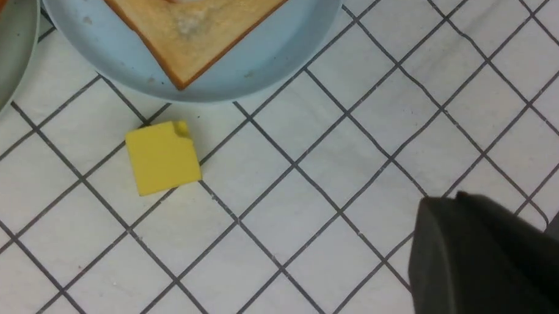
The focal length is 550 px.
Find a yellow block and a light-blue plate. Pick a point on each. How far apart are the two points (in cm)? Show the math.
Yellow block: at (160, 149), depth: about 29.3 cm
Light-blue plate: at (280, 44), depth: about 34.9 cm
Offset in the image plane: about 9.2 cm
Depth offset = 34.9 - 29.3 = 5.6 cm
Straight-line distance = sqrt(offset in the image plane^2 + depth offset^2) = sqrt(9.2^2 + 5.6^2) = 10.8 cm
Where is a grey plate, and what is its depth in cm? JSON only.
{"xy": [11, 40], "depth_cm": 32.6}
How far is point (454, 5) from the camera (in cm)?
37.1
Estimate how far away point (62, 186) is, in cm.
31.5
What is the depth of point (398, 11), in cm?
36.4
